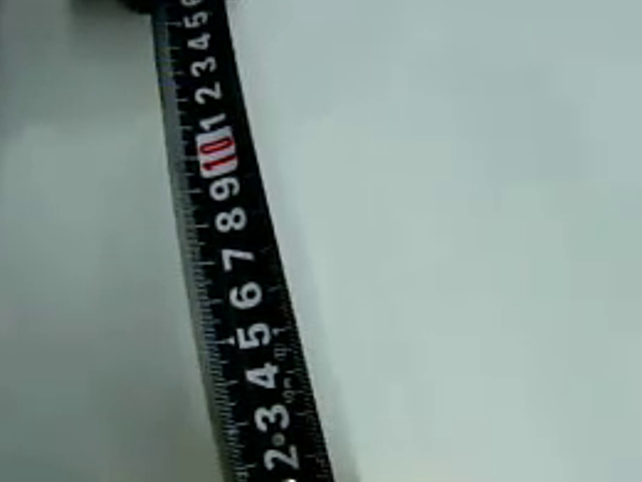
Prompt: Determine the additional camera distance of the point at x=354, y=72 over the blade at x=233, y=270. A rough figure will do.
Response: approx. 3 centimetres

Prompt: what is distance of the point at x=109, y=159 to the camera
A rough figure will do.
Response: approx. 15 centimetres

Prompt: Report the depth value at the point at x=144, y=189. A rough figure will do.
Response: approx. 15 centimetres

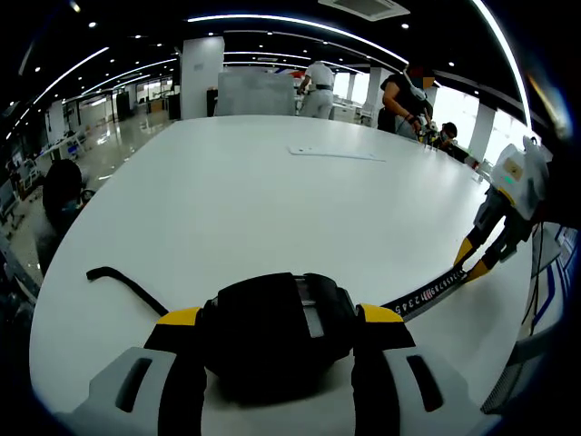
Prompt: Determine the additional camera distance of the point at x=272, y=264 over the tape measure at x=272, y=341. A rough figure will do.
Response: approx. 13 centimetres

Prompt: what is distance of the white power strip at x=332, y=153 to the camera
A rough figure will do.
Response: approx. 49 centimetres

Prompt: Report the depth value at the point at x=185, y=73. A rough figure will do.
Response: approx. 304 centimetres

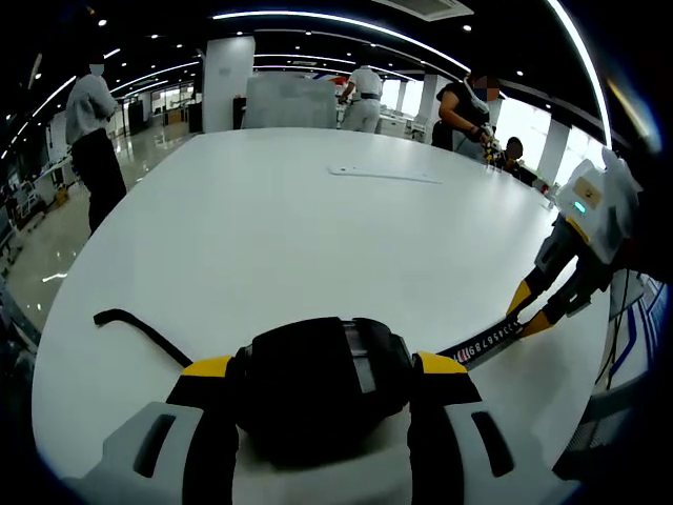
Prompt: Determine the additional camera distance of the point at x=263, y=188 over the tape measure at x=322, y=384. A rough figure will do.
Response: approx. 29 centimetres

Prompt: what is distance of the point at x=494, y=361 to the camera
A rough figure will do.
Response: approx. 16 centimetres

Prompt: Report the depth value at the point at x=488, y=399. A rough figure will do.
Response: approx. 13 centimetres

